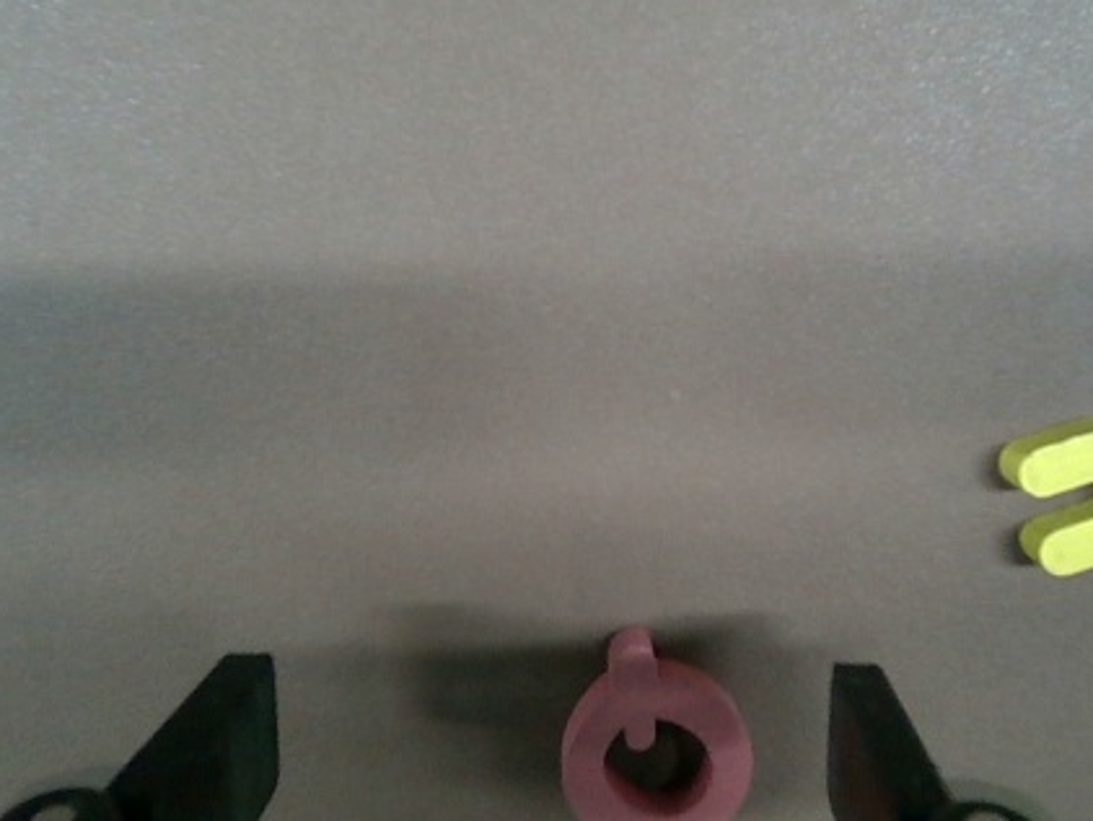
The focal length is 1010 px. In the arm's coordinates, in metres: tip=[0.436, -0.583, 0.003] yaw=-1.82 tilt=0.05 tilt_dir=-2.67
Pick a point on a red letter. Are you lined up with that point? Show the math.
Red letter: pixel (656, 752)
Going straight down, the gripper lands at: (555, 688)
Gap right in the picture ~ 0.017 m
Gap up in the picture ~ -0.010 m
Picture right, in the arm's axes = (cos(yaw), sin(yaw)) = (cos(-1.82), sin(-1.82)) = (-0.247, -0.969)
Picture up, in the arm's axes = (-sin(yaw), cos(yaw)) = (0.969, -0.247)
Move = gap right * picture right + gap up * picture up = 0.017 * (-0.247, -0.969) + (-0.010) * (0.969, -0.247) = (-0.014, -0.014) m
Target = tip + move = (0.436, -0.583) + (-0.014, -0.014) = (0.422, -0.597) m
Distance to move = sqrt((-0.014)**2 + (-0.014)**2) = 0.01980 m
Lined up (within 0.02 m)? 0.01980 < 0.02, so yes
